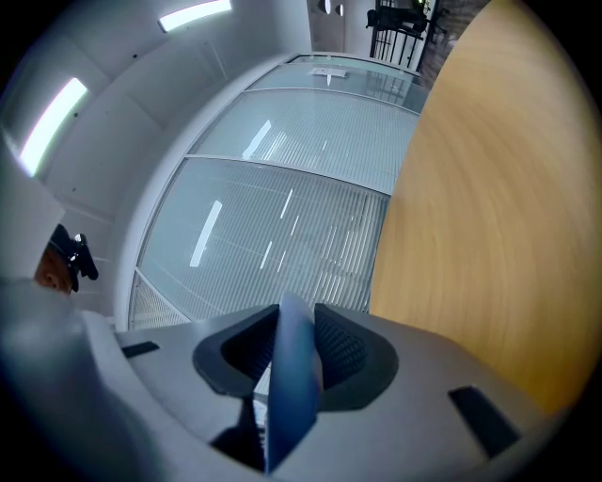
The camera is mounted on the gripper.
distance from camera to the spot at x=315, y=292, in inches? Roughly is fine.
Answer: approx. 26in
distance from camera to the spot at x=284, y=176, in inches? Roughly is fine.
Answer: approx. 32in
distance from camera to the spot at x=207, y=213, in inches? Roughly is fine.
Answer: approx. 33in
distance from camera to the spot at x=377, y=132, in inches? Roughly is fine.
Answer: approx. 33in
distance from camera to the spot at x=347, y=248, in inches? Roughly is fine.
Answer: approx. 27in
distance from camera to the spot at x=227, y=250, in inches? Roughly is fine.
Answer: approx. 30in
